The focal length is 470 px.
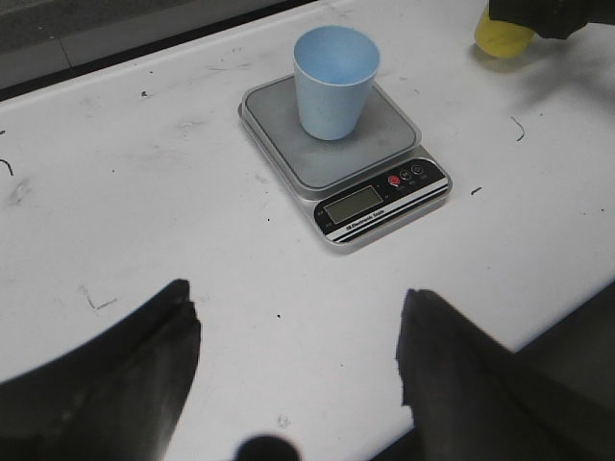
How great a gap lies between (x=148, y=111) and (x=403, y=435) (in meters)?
0.40

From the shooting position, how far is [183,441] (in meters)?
0.34

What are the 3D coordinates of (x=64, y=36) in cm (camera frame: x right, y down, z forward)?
(-25.6, -18.2, 50.0)

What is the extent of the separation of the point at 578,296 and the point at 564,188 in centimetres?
12.2

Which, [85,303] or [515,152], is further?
[515,152]

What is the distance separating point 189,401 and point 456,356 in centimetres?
31.1

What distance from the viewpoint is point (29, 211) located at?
44.0 centimetres

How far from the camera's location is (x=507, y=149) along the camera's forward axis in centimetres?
51.7

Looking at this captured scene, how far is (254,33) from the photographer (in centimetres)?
60.1

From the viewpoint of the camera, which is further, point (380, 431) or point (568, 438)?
point (380, 431)

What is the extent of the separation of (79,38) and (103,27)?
0.093 feet

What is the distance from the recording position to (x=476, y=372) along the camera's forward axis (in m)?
0.08

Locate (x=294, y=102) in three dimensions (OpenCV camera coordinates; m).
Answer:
(-0.014, -0.110, 0.484)

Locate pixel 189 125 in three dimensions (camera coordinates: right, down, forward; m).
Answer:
(-0.128, -0.091, 0.510)

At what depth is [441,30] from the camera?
62.7 cm

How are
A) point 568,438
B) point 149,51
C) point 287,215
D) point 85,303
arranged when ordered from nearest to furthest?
point 568,438
point 85,303
point 287,215
point 149,51

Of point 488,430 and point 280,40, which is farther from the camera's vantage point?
point 280,40

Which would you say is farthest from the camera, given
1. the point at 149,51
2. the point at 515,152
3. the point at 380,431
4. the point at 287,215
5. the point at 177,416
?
the point at 149,51

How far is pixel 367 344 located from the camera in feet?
1.27

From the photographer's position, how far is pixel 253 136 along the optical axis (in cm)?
48.4

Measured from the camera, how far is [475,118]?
540mm

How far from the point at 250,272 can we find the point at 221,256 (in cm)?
3.1

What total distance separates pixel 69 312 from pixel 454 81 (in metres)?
0.48
